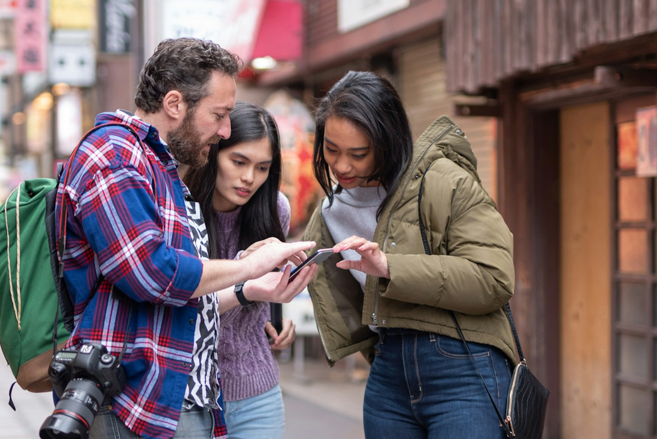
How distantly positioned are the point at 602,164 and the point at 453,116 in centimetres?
227

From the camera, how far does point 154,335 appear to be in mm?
2978

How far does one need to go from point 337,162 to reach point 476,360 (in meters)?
0.70

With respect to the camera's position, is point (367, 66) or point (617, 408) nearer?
point (617, 408)

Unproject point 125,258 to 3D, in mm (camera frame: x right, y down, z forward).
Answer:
(-479, 91, 2849)

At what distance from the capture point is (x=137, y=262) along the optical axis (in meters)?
2.84

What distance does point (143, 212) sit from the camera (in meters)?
2.88

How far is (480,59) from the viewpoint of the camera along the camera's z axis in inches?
344

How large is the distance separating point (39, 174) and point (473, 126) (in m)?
32.2

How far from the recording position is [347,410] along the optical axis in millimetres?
10771

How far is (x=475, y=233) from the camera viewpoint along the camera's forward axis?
3487mm

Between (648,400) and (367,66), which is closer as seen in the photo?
(648,400)

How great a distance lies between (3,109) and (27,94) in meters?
1.32

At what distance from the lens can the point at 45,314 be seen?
3.13 m

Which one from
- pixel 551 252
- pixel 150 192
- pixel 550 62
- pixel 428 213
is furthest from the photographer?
pixel 551 252

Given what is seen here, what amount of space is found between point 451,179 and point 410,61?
924cm

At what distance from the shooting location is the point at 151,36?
745 inches

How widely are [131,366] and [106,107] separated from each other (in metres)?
27.8

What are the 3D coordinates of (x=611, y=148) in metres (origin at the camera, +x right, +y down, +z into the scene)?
(1.97, -0.50, 8.51)

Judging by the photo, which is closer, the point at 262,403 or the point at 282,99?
the point at 262,403

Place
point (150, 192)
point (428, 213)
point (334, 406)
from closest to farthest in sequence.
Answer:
point (150, 192)
point (428, 213)
point (334, 406)

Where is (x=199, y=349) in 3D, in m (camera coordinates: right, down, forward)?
(-0.33, 0.34, 3.13)

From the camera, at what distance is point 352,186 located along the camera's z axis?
144 inches
